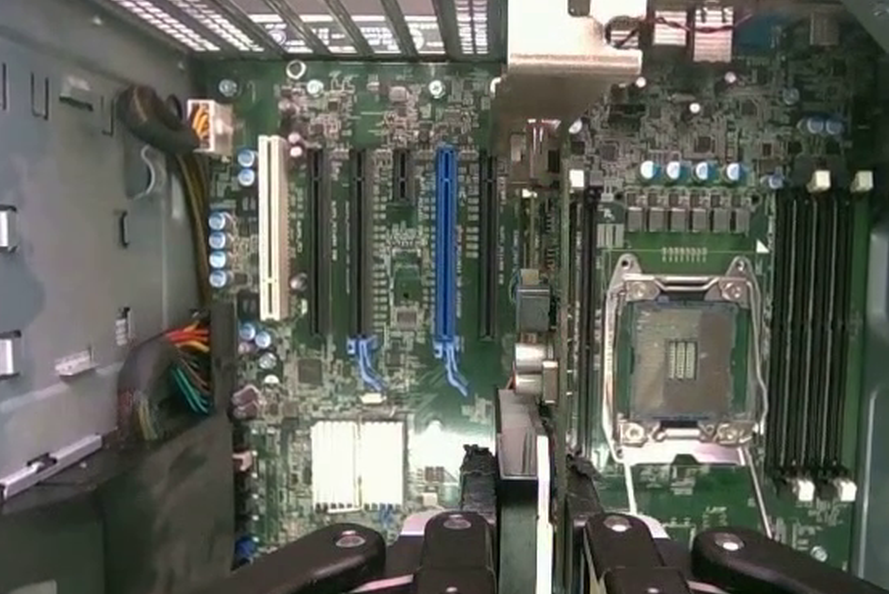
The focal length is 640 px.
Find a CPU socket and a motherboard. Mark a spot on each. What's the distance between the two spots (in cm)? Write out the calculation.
CPU socket: pixel (680, 366), depth ~ 31.0 cm
Motherboard: pixel (376, 234), depth ~ 30.7 cm
Gap in the image plane ~ 16.2 cm
Depth gap = 31.0 - 30.7 = 0.3 cm
Straight-line distance = sqrt(gap in the image plane**2 + depth gap**2) = sqrt(16.2**2 + 0.3**2) = 16.2 cm
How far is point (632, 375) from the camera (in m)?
0.310
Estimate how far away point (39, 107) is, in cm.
20.2
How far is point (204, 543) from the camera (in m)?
0.265
